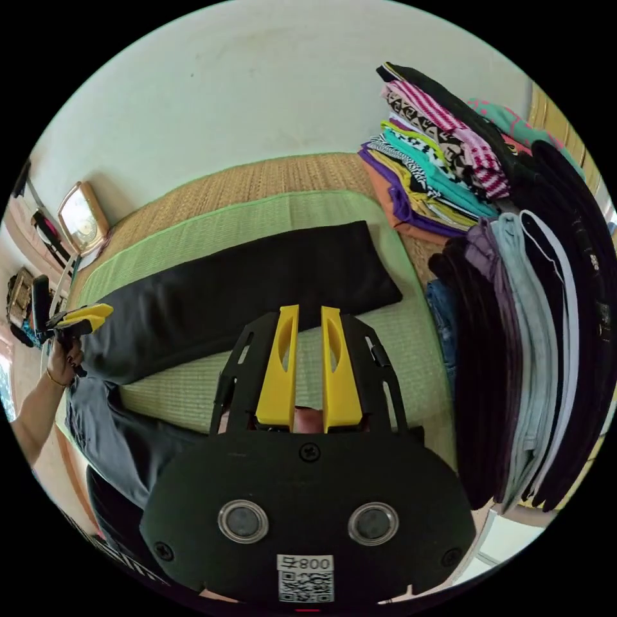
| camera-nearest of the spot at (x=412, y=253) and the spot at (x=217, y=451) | spot at (x=217, y=451) |
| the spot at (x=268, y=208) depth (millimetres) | 379 |
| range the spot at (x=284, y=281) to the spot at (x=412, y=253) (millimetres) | 248 |
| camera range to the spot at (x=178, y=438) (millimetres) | 194 |
